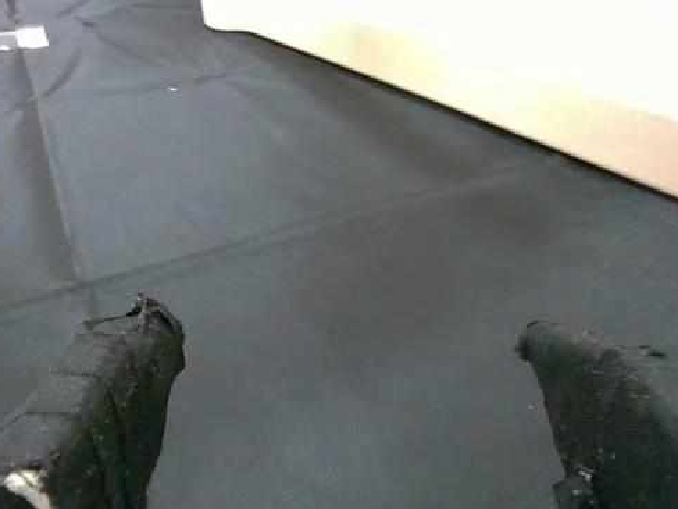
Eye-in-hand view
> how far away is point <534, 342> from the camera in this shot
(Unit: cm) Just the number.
10.4
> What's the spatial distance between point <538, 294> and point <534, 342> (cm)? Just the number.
10.8
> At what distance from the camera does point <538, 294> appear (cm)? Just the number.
20.5
